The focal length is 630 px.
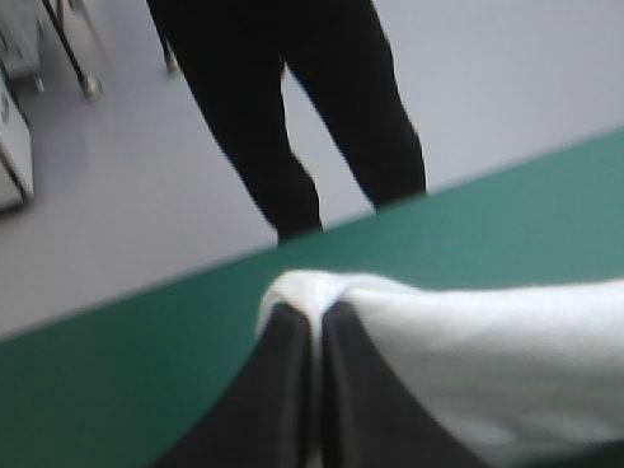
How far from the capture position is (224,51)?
1069mm

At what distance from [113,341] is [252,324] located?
5.61 inches

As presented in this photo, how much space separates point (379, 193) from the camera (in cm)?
137.9

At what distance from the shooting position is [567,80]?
207.6 centimetres

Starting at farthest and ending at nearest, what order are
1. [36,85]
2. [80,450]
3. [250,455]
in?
[36,85] → [80,450] → [250,455]

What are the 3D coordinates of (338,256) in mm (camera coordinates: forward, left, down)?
(662, -28, 23)

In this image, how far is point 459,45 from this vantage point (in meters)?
2.332

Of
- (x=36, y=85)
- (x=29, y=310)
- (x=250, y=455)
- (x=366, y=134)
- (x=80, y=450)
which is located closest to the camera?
(x=250, y=455)

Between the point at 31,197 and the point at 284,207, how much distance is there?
127.8 centimetres

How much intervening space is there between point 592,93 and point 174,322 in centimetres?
180.1

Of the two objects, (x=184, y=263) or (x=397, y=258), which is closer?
(x=397, y=258)

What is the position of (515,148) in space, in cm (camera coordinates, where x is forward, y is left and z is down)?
(189.7, -61.7, -26.1)

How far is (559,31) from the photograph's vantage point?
2.278 meters

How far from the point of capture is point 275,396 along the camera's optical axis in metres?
0.085

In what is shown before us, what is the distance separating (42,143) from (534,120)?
188.1 centimetres

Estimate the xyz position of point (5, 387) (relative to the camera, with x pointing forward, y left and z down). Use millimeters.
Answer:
(631, 297, 148)

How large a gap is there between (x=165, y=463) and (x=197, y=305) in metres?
0.595

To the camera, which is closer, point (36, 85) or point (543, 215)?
point (543, 215)

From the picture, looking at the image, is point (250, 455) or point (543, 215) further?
point (543, 215)

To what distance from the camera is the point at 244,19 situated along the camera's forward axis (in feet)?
3.318

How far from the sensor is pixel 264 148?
129.9 cm

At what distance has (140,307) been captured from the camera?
66.9cm

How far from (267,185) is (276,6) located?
47.2cm
